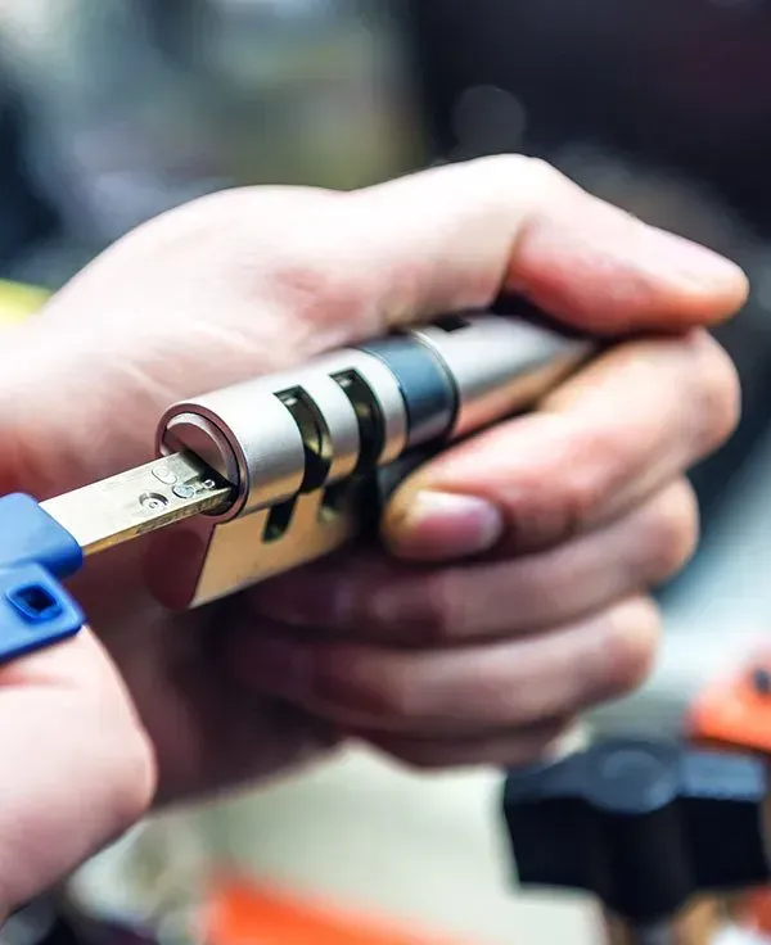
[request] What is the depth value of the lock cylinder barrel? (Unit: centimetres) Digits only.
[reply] 29
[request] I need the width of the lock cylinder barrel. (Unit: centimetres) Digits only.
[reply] 2
